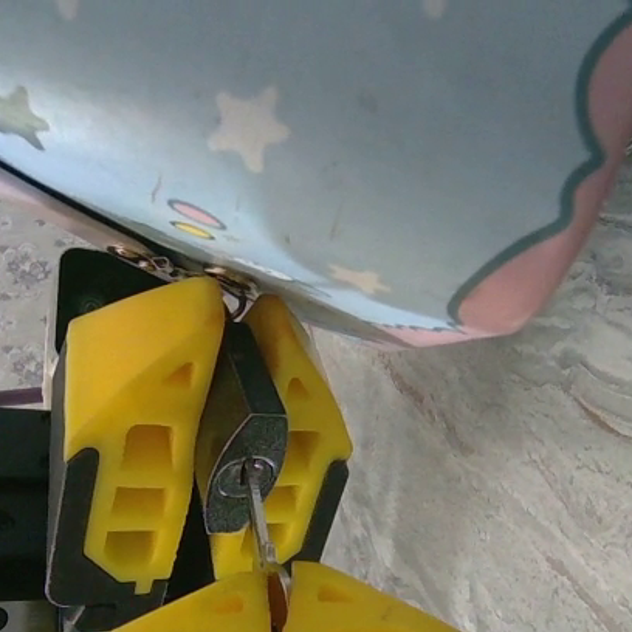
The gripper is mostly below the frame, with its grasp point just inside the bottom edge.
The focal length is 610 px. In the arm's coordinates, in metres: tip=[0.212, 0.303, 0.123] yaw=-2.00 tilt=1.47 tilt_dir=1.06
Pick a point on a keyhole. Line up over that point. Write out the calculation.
Keyhole: at (256, 470)
Where the gripper would land: right of the picture
Error right in the picture ≈ -0.023 m
Error up in the picture ≈ 0.010 m
Picture right, in the arm's axes = (cos(yaw), sin(yaw)) = (cos(-2.00), sin(-2.00)) = (-0.416, -0.909)
Picture up, in the arm's axes = (-sin(yaw), cos(yaw)) = (0.909, -0.416)
Move = error right × picture right + error up × picture up = -0.023 × (-0.416, -0.909) + 0.010 × (0.909, -0.416) = (0.019, 0.017) m
New position = tip + move = (0.212, 0.303) + (0.019, 0.017) = (0.231, 0.320) m
Distance to move = √(0.019² + 0.017²) = 0.025 m
Lined up before the move (within 0.02 m)? 0.025 ≥ 0.02, so no
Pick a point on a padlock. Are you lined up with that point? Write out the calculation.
Padlock: at (239, 442)
Where the gripper would land: right of the picture
Error right in the picture ≈ -0.022 m
Error up in the picture ≈ 0.016 m
Picture right, in the arm's axes = (cos(yaw), sin(yaw)) = (cos(-2.00), sin(-2.00)) = (-0.416, -0.909)
Picture up, in the arm's axes = (-sin(yaw), cos(yaw)) = (0.909, -0.416)
Move = error right × picture right + error up × picture up = -0.022 × (-0.416, -0.909) + 0.016 × (0.909, -0.416) = (0.024, 0.013) m
New position = tip + move = (0.212, 0.303) + (0.024, 0.013) = (0.236, 0.316) m
Distance to move = √(0.024² + 0.013²) = 0.027 m
Lined up (within 0.02 m)? 0.027 ≥ 0.02, so no
